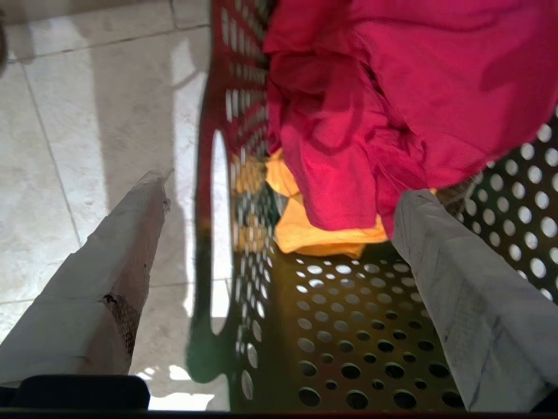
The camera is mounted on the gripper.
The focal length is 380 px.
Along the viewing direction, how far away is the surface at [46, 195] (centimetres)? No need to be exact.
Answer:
Its depth is about 52 centimetres.
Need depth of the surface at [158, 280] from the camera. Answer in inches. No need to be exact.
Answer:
It's roughly 23 inches from the lens.
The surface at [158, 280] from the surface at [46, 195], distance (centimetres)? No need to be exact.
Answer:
About 21 centimetres, straight-line.
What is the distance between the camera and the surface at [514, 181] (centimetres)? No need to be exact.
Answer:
It's about 35 centimetres away.
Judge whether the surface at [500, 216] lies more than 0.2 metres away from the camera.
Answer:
yes
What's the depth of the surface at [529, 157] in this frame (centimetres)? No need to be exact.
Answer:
Looks like 33 centimetres.
